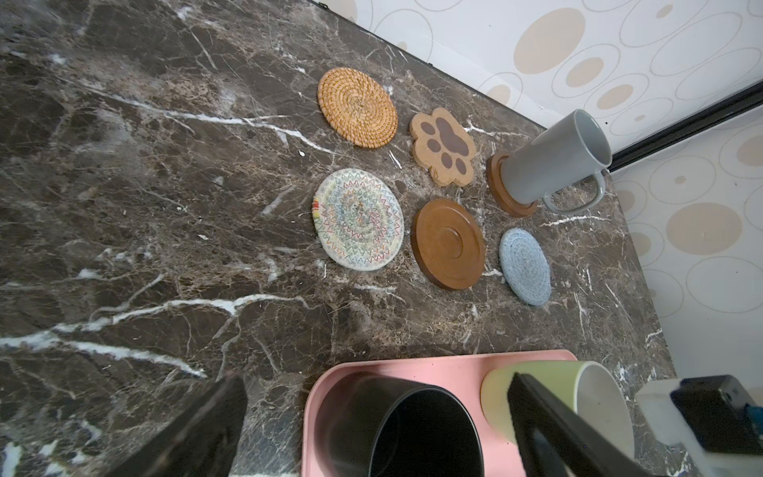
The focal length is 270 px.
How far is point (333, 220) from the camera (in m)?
0.268
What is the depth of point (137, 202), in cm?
20.3
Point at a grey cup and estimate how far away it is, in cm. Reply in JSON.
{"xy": [568, 154], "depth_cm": 33.8}
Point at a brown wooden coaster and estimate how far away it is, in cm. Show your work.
Pixel: (446, 234)
Opposite edges: (426, 204), (470, 286)
Size in pixels = √((470 − 426)² + (286 − 204)²) = 93 px
Real size ≈ 10.7 cm
Distance from the camera = focal length × real size ÷ size in pixels = 270 × 10.7 ÷ 93 = 31.1 cm
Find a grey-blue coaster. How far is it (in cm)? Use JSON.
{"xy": [520, 254], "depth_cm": 39.2}
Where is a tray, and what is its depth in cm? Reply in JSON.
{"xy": [457, 373], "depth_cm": 28.6}
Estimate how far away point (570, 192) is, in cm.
53.7
